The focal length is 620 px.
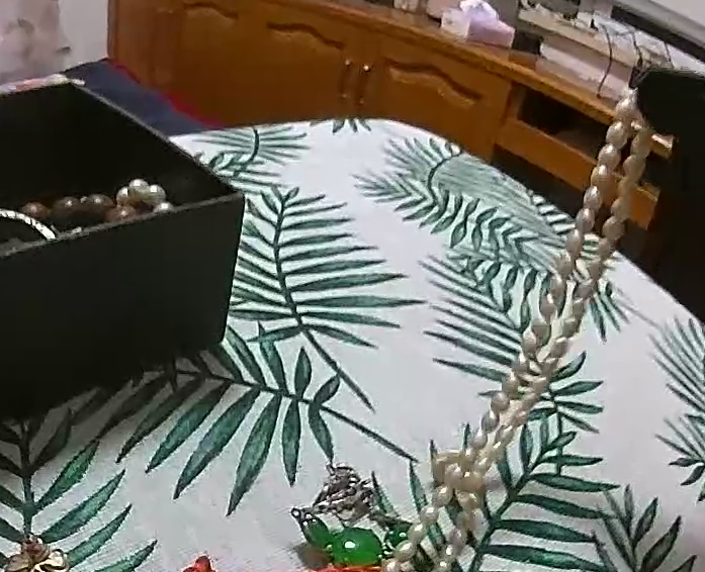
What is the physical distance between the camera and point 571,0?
1.581 metres

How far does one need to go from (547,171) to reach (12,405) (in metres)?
1.254

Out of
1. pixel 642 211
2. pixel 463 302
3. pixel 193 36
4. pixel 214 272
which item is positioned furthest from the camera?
pixel 193 36

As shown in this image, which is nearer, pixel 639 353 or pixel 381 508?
pixel 381 508

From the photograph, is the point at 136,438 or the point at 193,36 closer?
the point at 136,438

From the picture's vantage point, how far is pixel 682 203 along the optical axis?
742mm

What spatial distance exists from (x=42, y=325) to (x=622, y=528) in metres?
0.192

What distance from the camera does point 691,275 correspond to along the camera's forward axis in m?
0.748

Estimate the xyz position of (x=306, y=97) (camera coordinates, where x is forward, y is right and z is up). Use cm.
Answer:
(160.8, -9.5, 50.3)

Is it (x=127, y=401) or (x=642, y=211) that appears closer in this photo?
(x=127, y=401)

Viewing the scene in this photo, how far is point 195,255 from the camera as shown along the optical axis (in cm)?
17.4

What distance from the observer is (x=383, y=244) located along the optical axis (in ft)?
0.965

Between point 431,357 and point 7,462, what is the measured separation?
0.497 feet

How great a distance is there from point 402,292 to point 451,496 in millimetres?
106

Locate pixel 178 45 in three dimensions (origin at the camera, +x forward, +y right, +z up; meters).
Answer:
(1.868, -0.501, 0.800)

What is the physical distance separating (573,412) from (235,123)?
171.6cm

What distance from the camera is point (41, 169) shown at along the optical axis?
0.241 m

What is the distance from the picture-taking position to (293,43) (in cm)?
158.3

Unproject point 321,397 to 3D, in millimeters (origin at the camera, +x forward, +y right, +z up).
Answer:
(198, -10, -36)

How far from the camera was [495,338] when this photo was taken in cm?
25.5

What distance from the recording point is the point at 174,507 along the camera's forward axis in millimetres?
148

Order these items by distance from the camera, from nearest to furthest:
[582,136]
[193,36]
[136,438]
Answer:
[136,438]
[582,136]
[193,36]
